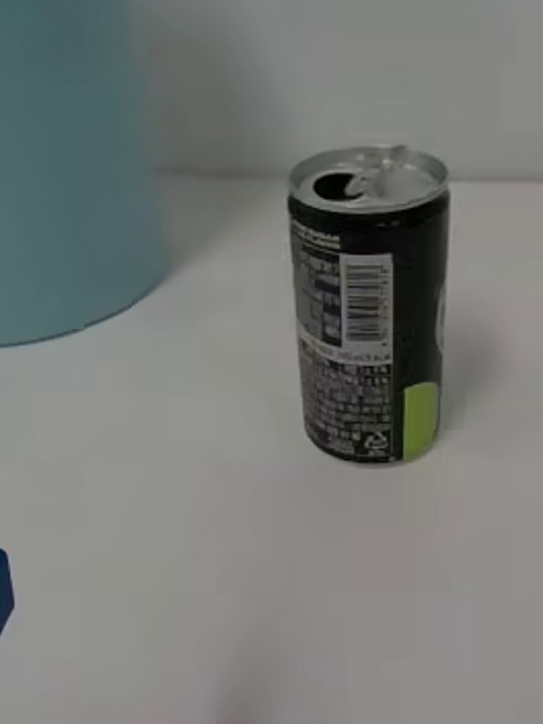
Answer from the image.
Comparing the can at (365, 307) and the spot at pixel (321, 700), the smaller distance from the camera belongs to the spot at pixel (321, 700).
